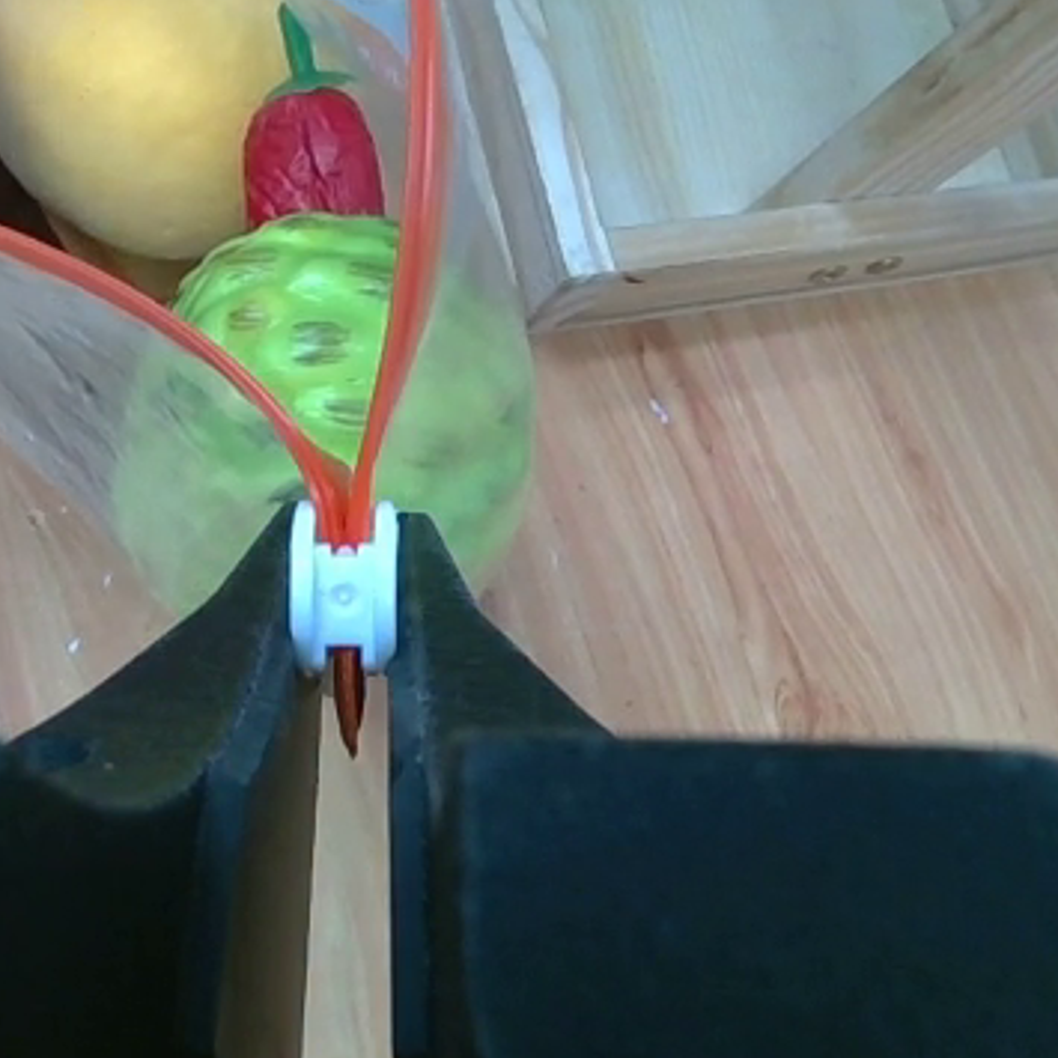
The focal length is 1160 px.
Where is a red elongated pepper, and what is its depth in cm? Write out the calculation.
Location: (308, 138)
Endpoints: (250, 119), (360, 108)
Span in pixels = sqrt((360 - 250)**2 + (119 - 108)**2) = 111 px
True span ~ 2.3 cm
Distance from the camera = focal length * true span / span in pixels = 1160 * 2.3 / 111 = 24.0 cm
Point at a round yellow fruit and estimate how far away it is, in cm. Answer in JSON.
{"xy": [123, 43], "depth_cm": 24.7}
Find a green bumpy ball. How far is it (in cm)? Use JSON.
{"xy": [287, 296], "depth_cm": 17.4}
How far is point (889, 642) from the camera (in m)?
0.397
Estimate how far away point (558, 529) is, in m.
0.382
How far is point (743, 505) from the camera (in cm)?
39.9
